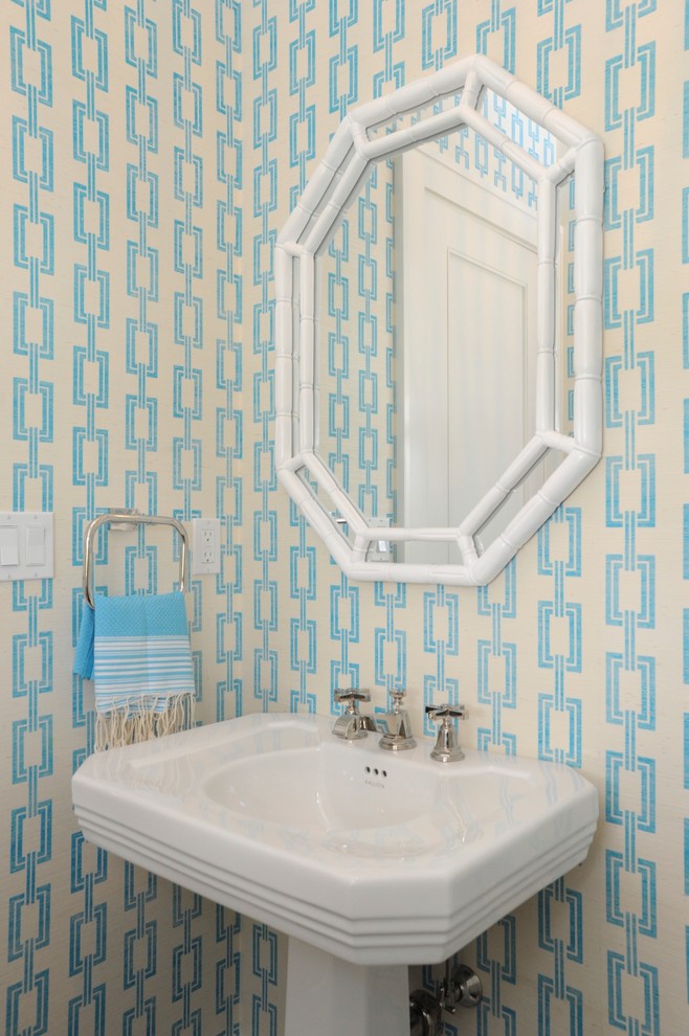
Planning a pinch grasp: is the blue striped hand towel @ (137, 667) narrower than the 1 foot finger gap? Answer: yes
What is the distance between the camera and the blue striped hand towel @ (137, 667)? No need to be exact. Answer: 6 feet
